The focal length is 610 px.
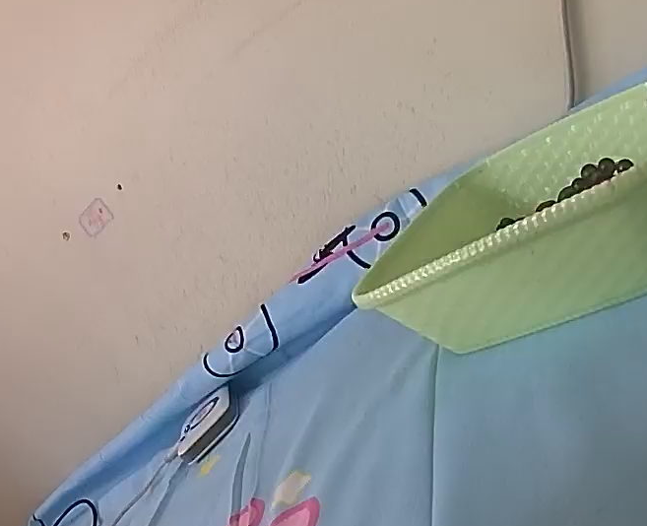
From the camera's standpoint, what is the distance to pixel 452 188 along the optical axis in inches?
15.29

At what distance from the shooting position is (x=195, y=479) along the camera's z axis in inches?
16.67

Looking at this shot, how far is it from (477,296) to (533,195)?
152mm

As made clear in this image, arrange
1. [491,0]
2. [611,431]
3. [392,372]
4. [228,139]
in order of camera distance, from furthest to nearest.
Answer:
[228,139] → [491,0] → [392,372] → [611,431]

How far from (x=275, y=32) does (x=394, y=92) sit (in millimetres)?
105

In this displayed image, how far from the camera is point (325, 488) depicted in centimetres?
27.1

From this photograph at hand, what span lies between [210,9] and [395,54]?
0.152 metres

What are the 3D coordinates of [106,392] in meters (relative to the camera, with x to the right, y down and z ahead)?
(-0.230, 0.120, 0.597)

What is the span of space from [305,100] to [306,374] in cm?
21.0

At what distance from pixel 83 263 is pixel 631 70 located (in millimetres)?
496

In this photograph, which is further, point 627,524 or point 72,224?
point 72,224

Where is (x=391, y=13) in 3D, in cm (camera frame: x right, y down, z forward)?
(4.0, -19.0, 43.0)

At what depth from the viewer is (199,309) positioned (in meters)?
0.546

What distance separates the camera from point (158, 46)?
18.56 inches

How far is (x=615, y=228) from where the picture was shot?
0.666 feet

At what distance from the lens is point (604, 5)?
39.2cm

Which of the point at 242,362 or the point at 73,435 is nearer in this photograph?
the point at 242,362

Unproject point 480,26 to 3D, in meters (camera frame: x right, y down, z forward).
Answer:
(0.103, -0.182, 0.419)

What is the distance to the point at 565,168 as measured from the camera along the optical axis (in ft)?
1.165

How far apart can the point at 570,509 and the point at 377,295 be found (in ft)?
0.462

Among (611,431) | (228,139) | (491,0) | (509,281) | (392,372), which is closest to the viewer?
(611,431)

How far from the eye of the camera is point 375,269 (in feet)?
1.053

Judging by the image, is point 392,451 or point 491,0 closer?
point 392,451
